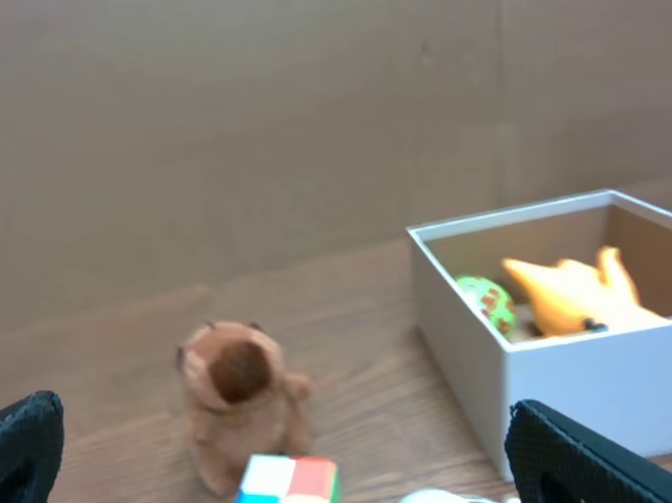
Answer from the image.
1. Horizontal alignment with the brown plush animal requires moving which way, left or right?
left
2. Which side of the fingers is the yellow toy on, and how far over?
right by 223 millimeters
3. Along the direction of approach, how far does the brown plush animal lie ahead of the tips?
about 150 millimeters
